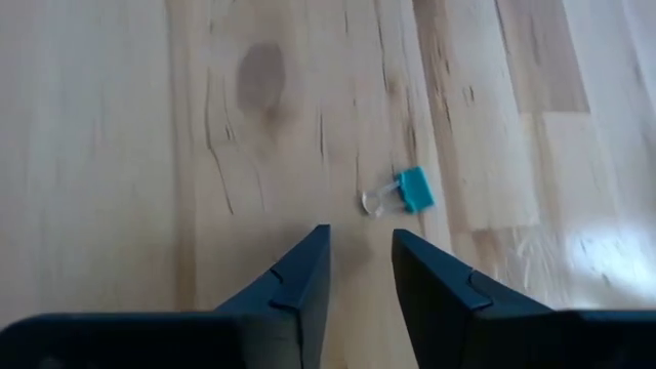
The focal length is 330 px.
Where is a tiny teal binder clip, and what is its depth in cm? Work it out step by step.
Location: (411, 183)
Edges: (367, 213), (428, 183)
Apparent span = √((428 - 367)² + (213 - 183)²) = 68 px
Real span ≈ 2.4 cm
Depth = focal length · real span / apparent span = 330 · 2.4 / 68 = 11.6 cm
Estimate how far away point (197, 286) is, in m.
0.11
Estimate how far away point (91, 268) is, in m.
0.10
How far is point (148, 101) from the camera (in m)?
0.11
